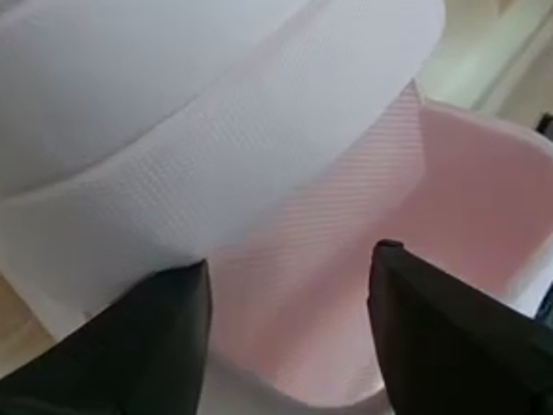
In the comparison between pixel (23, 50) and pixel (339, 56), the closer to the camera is pixel (23, 50).
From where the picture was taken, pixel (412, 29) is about 12 cm away.
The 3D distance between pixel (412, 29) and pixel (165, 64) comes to 5 cm.
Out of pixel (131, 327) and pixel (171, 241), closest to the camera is pixel (131, 327).
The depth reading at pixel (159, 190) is 9 cm.
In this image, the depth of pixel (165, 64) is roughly 8 cm.
